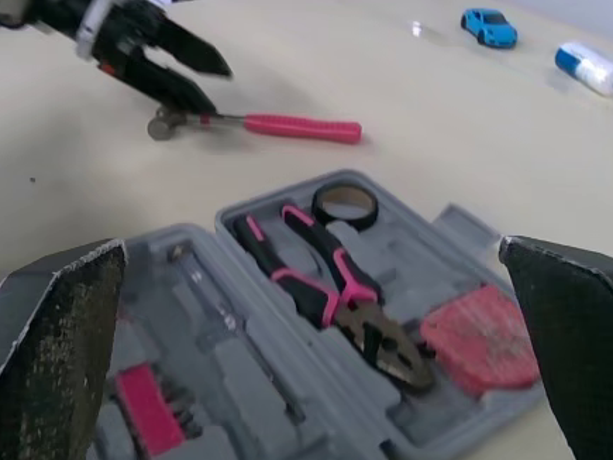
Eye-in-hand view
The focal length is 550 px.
Need to know the nearer one: the spot at (353,251) or the spot at (52,429). Reply in plain English.
=> Comparing how far the spot at (353,251) and the spot at (52,429) are from the camera, the nearer is the spot at (52,429).
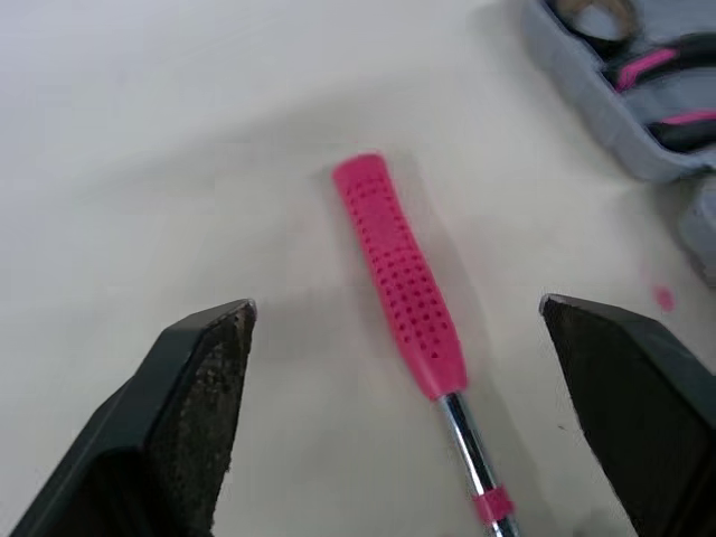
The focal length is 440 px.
Need to know the nearer one: the spot at (421,251) or the spot at (361,404). Reply in plain English.
=> Comparing how far the spot at (421,251) and the spot at (361,404) are from the camera, the nearer is the spot at (361,404).
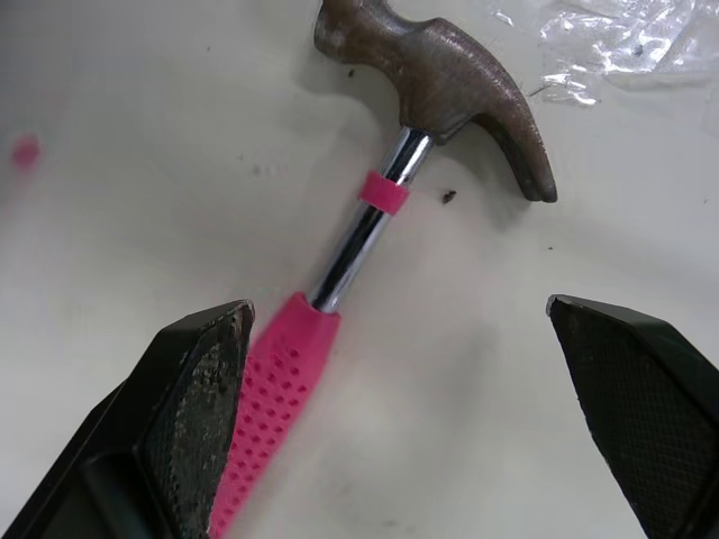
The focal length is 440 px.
Need to know the nearer one: the spot at (170,408) or the spot at (380,25). Reply in plain English.
=> Comparing how far the spot at (170,408) and the spot at (380,25) are from the camera, the nearer is the spot at (170,408).
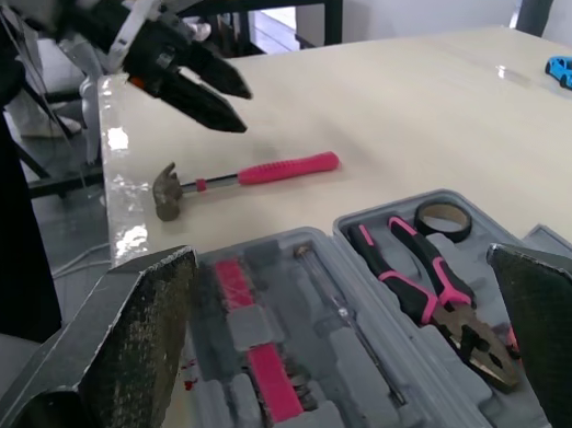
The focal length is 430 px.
Need to know the nearer one: the spot at (189,293) or the spot at (114,322). Reply in plain English.
=> Comparing how far the spot at (189,293) and the spot at (114,322) are from the camera, the nearer is the spot at (114,322).
